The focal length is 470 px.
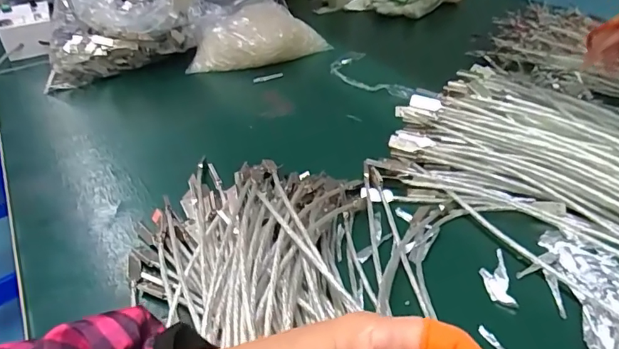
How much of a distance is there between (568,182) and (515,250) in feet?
0.296

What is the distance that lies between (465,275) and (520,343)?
6.6cm

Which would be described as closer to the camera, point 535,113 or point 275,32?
point 535,113

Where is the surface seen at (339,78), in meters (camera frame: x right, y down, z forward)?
(0.045, -0.143, 0.707)

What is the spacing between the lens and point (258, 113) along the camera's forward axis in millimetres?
653

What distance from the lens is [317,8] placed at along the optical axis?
1035 millimetres

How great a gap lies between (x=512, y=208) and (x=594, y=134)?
0.334 ft

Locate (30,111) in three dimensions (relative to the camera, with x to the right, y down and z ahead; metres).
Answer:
(-0.418, -0.094, 0.690)

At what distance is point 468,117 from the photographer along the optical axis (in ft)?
1.669

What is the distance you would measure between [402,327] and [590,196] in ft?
1.004

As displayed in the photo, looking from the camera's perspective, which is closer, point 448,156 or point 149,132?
point 448,156

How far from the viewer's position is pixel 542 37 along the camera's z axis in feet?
2.423

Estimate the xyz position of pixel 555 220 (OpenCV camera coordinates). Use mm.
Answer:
(223, 41, 442)

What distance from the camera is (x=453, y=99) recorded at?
1.720 ft

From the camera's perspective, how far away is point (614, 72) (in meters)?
0.631

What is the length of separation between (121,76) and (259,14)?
0.248 metres

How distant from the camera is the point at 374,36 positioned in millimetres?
905

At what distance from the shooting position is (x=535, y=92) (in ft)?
1.788

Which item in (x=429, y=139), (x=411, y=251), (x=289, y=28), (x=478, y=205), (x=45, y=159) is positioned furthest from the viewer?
(x=289, y=28)

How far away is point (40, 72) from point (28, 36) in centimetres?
7.6

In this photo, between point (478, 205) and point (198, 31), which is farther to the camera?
point (198, 31)

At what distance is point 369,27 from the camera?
92.9 cm

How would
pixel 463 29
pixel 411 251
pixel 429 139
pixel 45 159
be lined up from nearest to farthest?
pixel 411 251 < pixel 429 139 < pixel 45 159 < pixel 463 29
